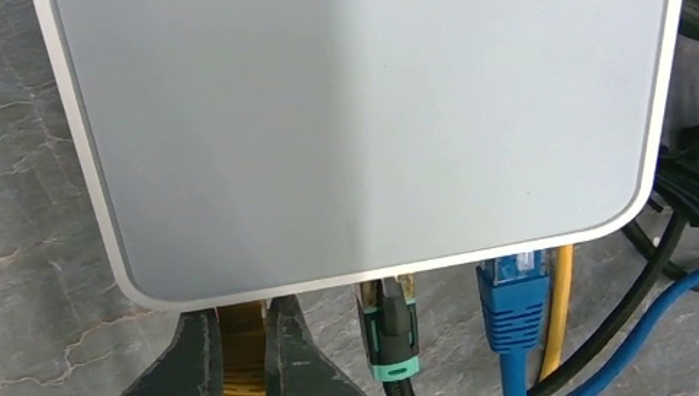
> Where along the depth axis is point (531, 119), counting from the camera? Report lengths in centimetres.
11.6 centimetres
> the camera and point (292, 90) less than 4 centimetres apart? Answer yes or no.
no
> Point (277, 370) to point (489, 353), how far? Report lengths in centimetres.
19.5 centimetres
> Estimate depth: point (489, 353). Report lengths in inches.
10.7 inches
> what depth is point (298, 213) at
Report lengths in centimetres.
11.3 centimetres
